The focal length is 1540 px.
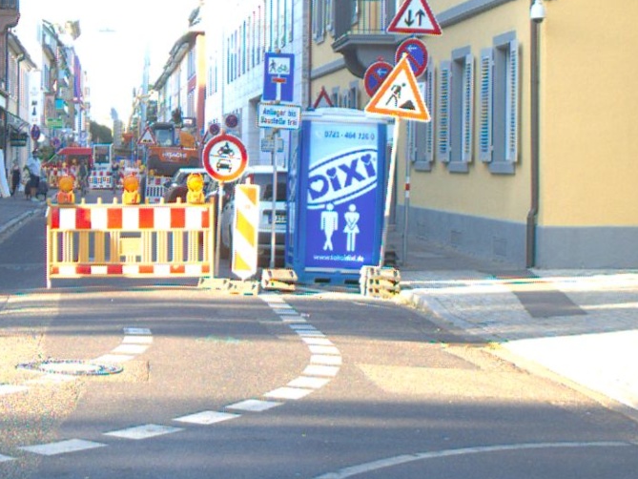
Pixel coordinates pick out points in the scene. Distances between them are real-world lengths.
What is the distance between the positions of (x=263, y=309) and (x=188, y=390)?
6.57m

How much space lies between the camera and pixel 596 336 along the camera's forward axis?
15.7m

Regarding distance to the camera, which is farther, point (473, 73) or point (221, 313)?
point (473, 73)

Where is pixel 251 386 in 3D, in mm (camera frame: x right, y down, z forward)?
(-488, 1008, 11149)

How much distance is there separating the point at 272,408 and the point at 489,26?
16725 mm

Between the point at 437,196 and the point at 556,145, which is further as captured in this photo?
the point at 437,196

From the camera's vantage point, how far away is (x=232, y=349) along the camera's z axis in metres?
13.4

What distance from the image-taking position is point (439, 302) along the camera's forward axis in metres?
18.5

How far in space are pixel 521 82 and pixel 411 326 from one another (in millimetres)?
8325

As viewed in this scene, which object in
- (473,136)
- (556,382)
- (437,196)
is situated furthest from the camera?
(437,196)

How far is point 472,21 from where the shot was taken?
27.3 meters

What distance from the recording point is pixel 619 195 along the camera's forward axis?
23156mm

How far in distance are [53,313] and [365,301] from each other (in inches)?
183

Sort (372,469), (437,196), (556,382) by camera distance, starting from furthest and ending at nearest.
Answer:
(437,196), (556,382), (372,469)

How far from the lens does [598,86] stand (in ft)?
75.4

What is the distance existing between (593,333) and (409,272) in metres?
7.07

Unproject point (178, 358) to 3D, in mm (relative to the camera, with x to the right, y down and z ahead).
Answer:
(-1144, 925, 12569)

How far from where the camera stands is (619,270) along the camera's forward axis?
75.7ft

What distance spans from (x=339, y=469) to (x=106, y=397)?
2.68 m

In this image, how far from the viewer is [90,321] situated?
15.5 m

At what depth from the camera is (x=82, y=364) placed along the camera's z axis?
11.8m

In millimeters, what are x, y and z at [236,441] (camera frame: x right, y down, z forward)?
(-466, 1087, 8789)

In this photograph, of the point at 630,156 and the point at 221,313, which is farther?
the point at 630,156
